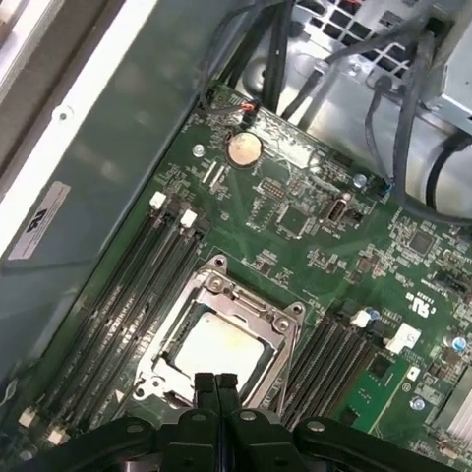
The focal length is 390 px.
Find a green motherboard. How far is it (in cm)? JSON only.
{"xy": [391, 287], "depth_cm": 23.8}
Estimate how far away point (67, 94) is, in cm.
9.2
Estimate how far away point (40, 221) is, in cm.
13.1
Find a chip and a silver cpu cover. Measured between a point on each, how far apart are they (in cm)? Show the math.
Chip: pixel (422, 241), depth ~ 23.7 cm
Silver cpu cover: pixel (218, 328), depth ~ 23.1 cm
Gap in the image plane ~ 13.6 cm
Depth gap = 23.7 - 23.1 = 0.6 cm
Straight-line distance = sqrt(gap in the image plane**2 + depth gap**2) = sqrt(13.6**2 + 0.6**2) = 13.6 cm
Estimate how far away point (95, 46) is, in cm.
9.2
